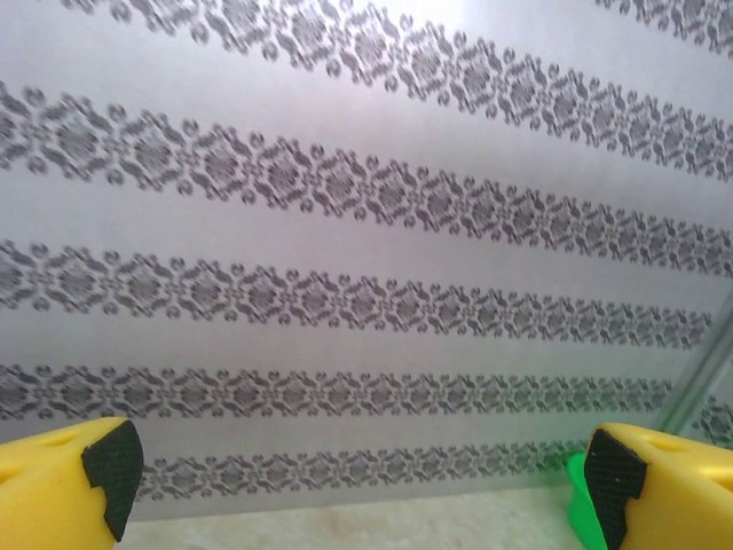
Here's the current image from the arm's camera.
1. i need the depth for pixel 732,425
No need to be exact.
29 inches
2. Checking: how far is pixel 304,343 from my camera right now? No need to be exact.
21 inches
3. Compare pixel 599,492 with pixel 655,259: which one is closer to the camera?
pixel 599,492
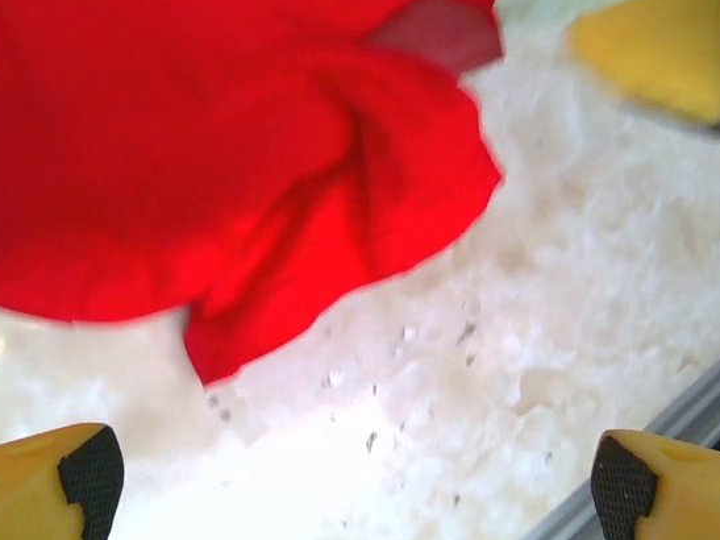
4. i need the depth for pixel 315,401
No need to be exact.
10 inches
5. Checking: how far is pixel 308,216 from my camera right now? No need to be exact.
8 inches
6. Compare pixel 500,385 with pixel 130,360: which one is closer to the camera?
pixel 130,360
